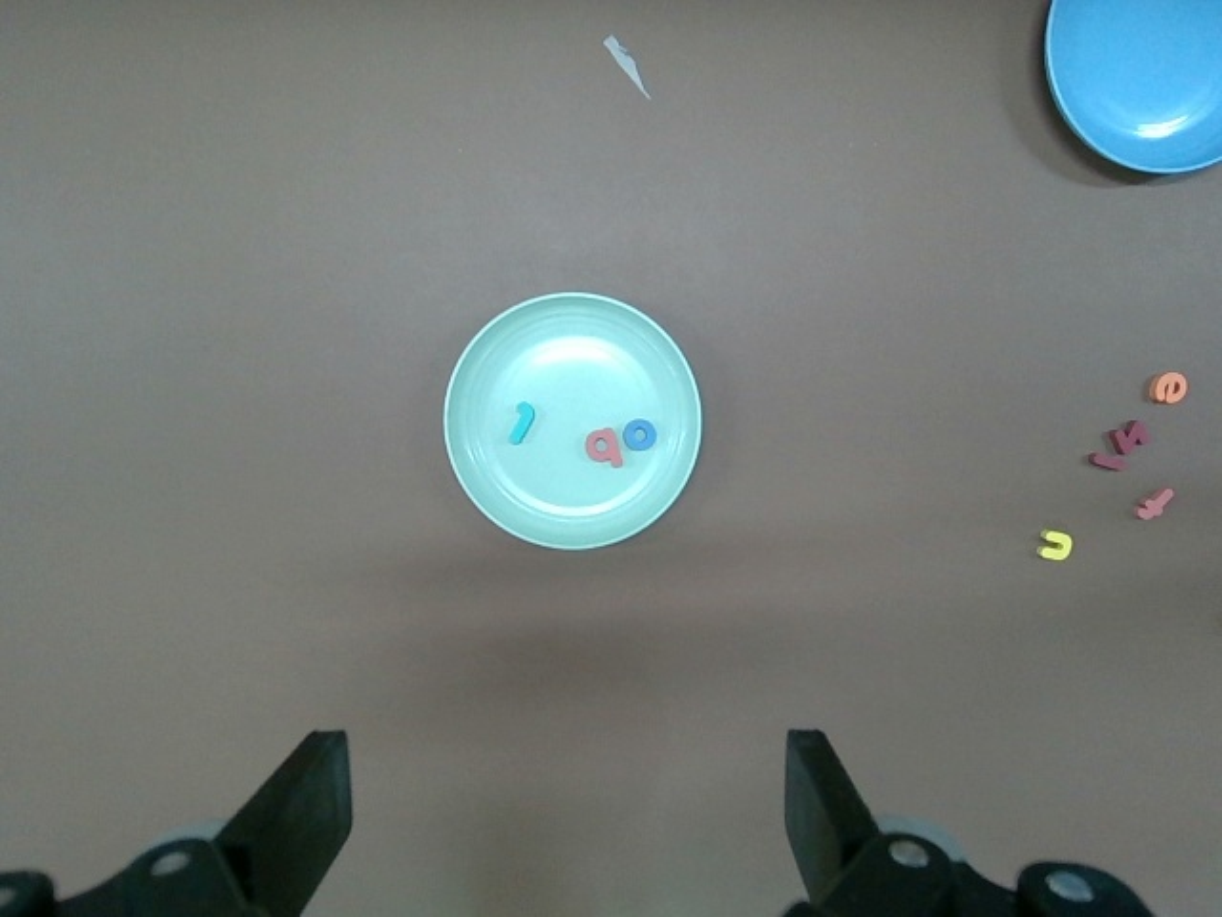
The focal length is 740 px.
the green plate at pixel (569, 400) width = 7.7 inches
the green plate at pixel (569, 400) distance from viewpoint = 23.1 inches
